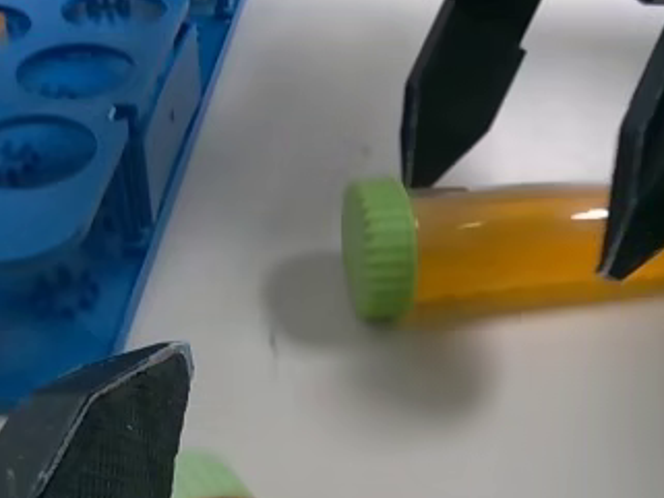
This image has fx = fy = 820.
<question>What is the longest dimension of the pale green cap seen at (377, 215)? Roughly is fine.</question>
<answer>4 centimeters.</answer>
